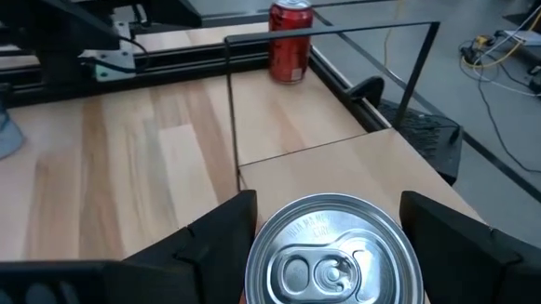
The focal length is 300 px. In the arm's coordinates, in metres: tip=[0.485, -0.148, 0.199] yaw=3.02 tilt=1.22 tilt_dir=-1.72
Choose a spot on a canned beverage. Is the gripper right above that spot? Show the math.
Canned beverage: at (333, 268)
Going straight down, the gripper lands at: (330, 203)
Gap right in the picture ≈ -0.001 m
Gap up in the picture ≈ -0.024 m
Picture right, in the arm's axes = (cos(yaw), sin(yaw)) = (cos(3.02), sin(3.02)) = (-0.993, 0.121)
Picture up, in the arm's axes = (-sin(yaw), cos(yaw)) = (-0.121, -0.993)
Move = gap right · picture right + gap up · picture up = -0.001 · (-0.993, 0.121) + (-0.024) · (-0.121, -0.993) = (0.004, 0.024) m
Target = tip + move = (0.485, -0.148) + (0.004, 0.024) = (0.489, -0.124) m
Length of the move = √(0.004² + 0.024²) = 0.024 m
Lined up (within 0.02 m)? 0.024 ≥ 0.02, so no
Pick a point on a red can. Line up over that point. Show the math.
Red can: at (290, 11)
Going straight down, the gripper lands at: (330, 203)
Gap right in the picture ≈ -0.025 m
Gap up in the picture ≈ 0.378 m
Picture right, in the arm's axes = (cos(yaw), sin(yaw)) = (cos(3.02), sin(3.02)) = (-0.993, 0.121)
Picture up, in the arm's axes = (-sin(yaw), cos(yaw)) = (-0.121, -0.993)
Move = gap right · picture right + gap up · picture up = -0.025 · (-0.993, 0.121) + 0.378 · (-0.121, -0.993) = (-0.021, -0.378) m
Target = tip + move = (0.485, -0.148) + (-0.021, -0.378) = (0.464, -0.526) m
Length of the move = √((-0.021)² + (-0.378)²) = 0.379 m
Lined up before the move (within 0.02 m)? 0.379 ≥ 0.02, so no
